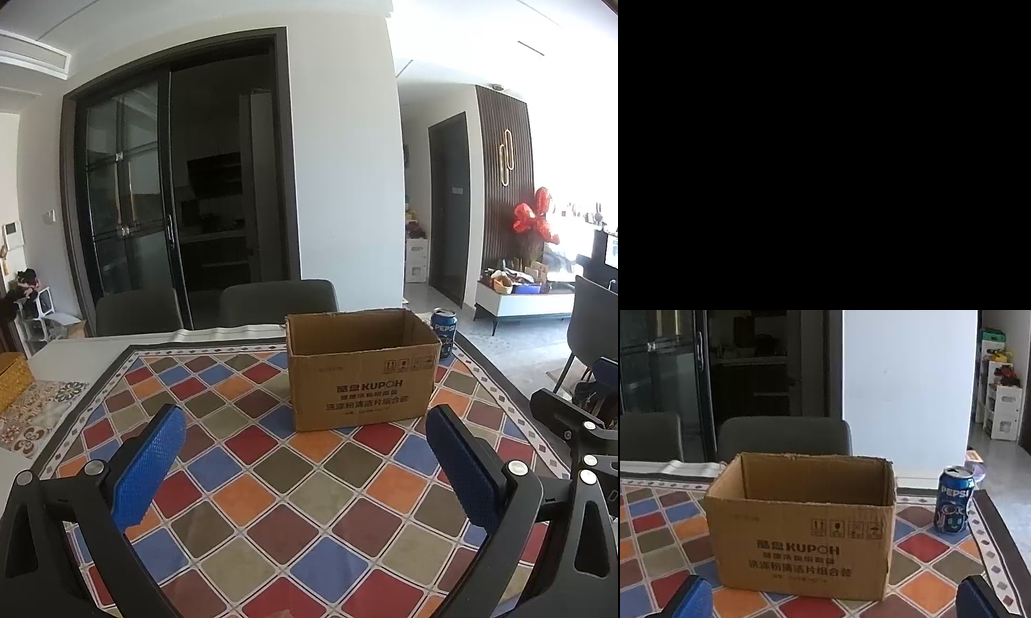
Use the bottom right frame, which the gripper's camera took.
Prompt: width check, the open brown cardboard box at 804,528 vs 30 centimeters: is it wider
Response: no

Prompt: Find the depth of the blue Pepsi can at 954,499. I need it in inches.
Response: approximately 21.9 inches

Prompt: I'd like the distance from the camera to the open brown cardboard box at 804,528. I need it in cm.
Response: approximately 39.9 centimeters

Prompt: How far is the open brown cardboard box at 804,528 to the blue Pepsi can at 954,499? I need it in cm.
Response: approximately 28.4 centimeters

